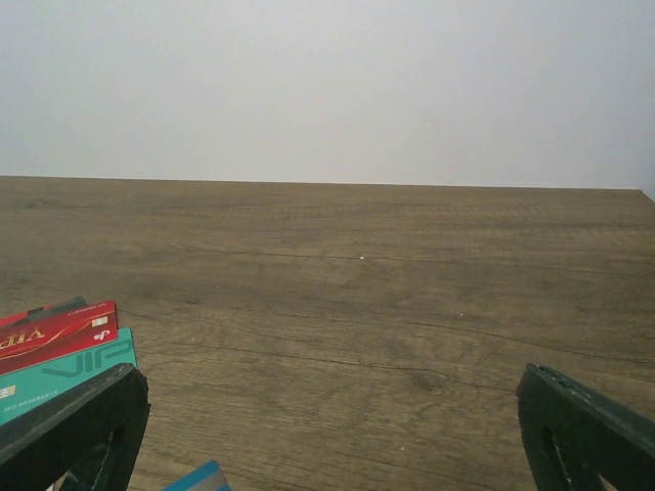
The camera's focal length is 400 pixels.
> depth from camera for point 472,219
No need to be exact. Use a full sentence.
Relative to the camera, point 472,219 sits at a depth of 16 inches.
> depth from camera for point 542,439
No need to be exact. Use a full sentence.
Relative to the camera, point 542,439 sits at a depth of 3 inches.
> depth from camera for point 386,162
No need to be exact. Use a full sentence.
Relative to the camera, point 386,162 sits at a depth of 19 inches.
> depth from camera for point 505,224
No need to be exact. Use a full sentence.
Relative to the camera, point 505,224 sits at a depth of 16 inches.
> depth from camera for point 626,251
No need to be exact. Use a full sentence.
Relative to the camera, point 626,251 sits at a depth of 14 inches.
